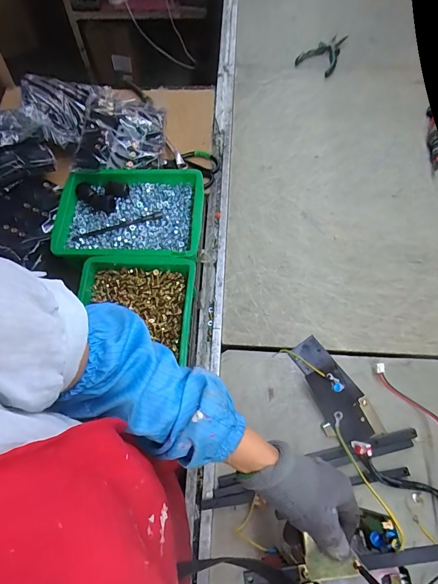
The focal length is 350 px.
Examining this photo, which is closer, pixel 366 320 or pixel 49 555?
pixel 49 555

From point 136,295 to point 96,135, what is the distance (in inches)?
12.13

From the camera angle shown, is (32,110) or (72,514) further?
(32,110)

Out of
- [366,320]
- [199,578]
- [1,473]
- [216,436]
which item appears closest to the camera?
[1,473]

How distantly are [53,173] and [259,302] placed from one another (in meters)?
0.442

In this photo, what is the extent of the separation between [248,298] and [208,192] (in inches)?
9.28

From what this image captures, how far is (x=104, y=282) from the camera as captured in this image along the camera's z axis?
0.573 meters

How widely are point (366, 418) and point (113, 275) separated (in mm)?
445

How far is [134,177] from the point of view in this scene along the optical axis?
64.2 cm

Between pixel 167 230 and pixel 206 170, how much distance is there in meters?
0.172

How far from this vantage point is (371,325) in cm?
59.4

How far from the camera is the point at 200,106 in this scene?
77.6 centimetres

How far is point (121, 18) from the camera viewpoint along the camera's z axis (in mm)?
1538

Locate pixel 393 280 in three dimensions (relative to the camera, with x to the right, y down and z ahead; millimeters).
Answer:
(304, -19, 630)

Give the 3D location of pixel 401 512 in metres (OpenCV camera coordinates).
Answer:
(0.248, 0.300, 0.480)

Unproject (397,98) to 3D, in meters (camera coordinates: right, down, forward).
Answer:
(0.404, -0.438, 0.833)

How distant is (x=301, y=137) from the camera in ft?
2.563

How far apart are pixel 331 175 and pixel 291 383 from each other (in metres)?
0.440

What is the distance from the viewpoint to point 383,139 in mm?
789

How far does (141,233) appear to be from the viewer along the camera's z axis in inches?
24.29

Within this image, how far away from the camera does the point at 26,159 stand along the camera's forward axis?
0.621 m

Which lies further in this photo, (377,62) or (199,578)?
(377,62)

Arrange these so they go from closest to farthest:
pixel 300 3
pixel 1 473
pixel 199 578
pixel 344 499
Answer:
pixel 1 473
pixel 344 499
pixel 199 578
pixel 300 3
